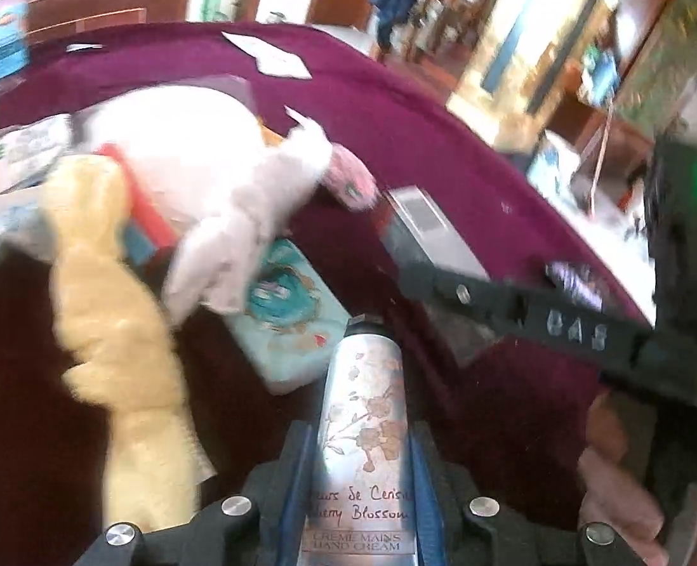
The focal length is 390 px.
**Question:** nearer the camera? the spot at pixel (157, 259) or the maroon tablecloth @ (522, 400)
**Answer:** The spot at pixel (157, 259).

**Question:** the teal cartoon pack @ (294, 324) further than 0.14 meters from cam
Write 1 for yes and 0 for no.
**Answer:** 1

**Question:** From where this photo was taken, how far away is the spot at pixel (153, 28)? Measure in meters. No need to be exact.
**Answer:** Roughly 0.54 meters.

